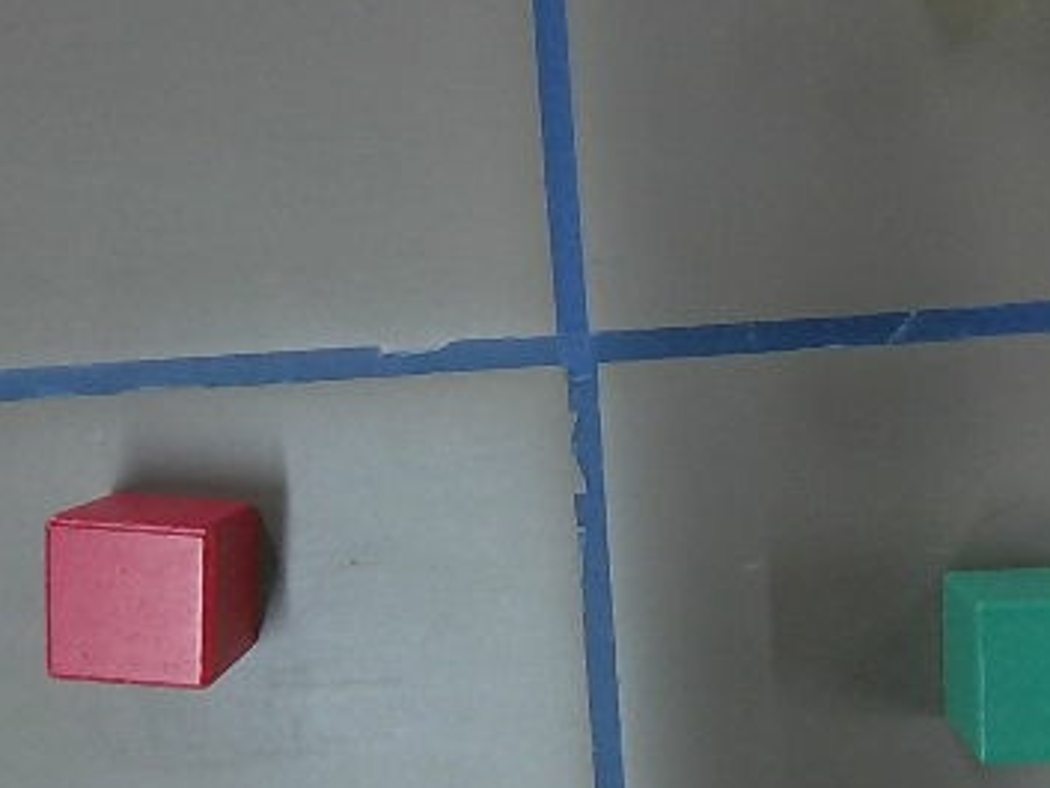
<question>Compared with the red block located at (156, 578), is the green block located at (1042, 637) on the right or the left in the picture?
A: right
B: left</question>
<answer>A</answer>
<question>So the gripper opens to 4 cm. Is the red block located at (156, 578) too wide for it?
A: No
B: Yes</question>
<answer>B</answer>
